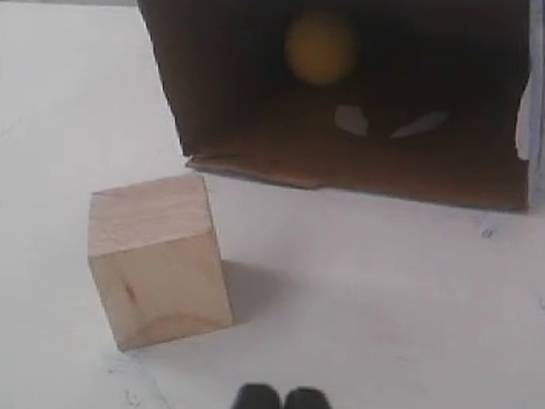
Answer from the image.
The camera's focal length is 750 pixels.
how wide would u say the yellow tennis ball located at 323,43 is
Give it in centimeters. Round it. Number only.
6

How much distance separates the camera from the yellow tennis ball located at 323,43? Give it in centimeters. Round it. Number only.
58

